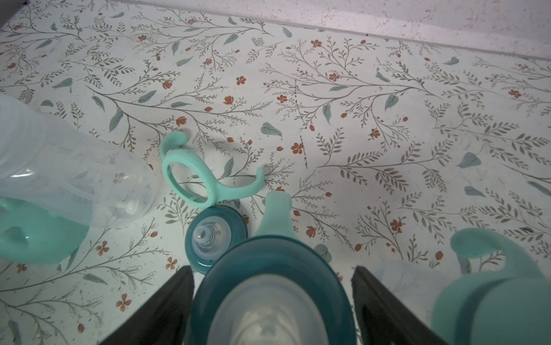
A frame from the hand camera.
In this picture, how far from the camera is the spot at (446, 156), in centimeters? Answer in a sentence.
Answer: The range from the camera to the spot at (446, 156) is 24.9 cm.
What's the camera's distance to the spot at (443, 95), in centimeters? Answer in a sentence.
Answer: The camera is separated from the spot at (443, 95) by 28.6 cm.
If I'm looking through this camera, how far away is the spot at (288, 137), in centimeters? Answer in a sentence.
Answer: Looking through the camera, the spot at (288, 137) is about 26.6 cm away.
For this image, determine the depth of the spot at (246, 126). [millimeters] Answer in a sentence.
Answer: The camera is separated from the spot at (246, 126) by 275 mm.
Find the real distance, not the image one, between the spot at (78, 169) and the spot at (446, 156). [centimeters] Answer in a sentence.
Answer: The estimated distance from the spot at (446, 156) to the spot at (78, 169) is 38.9 cm.
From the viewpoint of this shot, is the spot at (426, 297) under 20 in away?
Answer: Yes.
